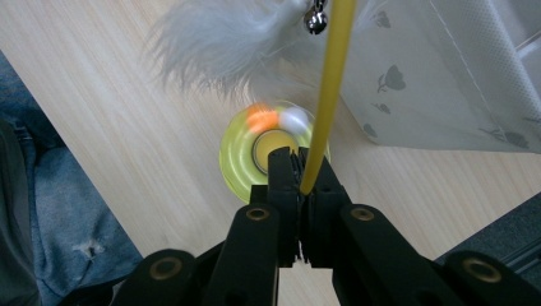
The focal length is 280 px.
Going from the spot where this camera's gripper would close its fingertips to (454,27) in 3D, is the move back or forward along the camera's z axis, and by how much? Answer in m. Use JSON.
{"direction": "forward", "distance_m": 0.020}

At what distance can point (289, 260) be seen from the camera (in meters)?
0.084

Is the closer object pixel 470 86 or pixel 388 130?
pixel 470 86

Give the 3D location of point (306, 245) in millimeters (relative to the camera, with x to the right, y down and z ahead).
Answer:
(11, 29, 86)

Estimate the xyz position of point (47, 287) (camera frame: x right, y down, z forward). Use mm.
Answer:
(-260, 158, 322)

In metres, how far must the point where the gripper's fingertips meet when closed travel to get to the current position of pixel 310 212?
0.032

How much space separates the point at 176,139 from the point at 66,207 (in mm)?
154

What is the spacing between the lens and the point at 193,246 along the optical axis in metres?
0.312

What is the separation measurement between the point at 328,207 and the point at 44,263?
372mm

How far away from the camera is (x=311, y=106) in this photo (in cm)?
30.9

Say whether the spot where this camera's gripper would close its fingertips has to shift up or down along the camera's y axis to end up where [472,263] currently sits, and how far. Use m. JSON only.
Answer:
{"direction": "down", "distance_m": 0.017}

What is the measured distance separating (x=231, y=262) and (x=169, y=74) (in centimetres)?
28.7

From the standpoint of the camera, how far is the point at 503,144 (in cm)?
15.0

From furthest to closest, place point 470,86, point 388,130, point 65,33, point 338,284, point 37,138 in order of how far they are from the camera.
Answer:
point 37,138 > point 65,33 > point 388,130 > point 470,86 > point 338,284

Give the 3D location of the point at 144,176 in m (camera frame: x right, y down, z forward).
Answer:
(-0.138, 0.026, 0.306)

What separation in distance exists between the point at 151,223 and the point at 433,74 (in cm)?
29.9

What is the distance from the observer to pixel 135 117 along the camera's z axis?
0.303 metres

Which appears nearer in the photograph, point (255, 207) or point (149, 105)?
point (255, 207)

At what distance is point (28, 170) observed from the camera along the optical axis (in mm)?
327

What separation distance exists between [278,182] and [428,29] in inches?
4.96

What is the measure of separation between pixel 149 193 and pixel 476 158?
37.9cm

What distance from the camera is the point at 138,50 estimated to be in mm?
300

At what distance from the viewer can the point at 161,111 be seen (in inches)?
11.95

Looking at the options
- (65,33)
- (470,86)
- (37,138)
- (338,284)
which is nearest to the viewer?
(338,284)

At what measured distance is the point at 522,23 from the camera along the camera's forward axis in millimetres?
316

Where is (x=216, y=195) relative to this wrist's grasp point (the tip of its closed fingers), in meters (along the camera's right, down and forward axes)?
(-0.069, 0.042, 0.198)
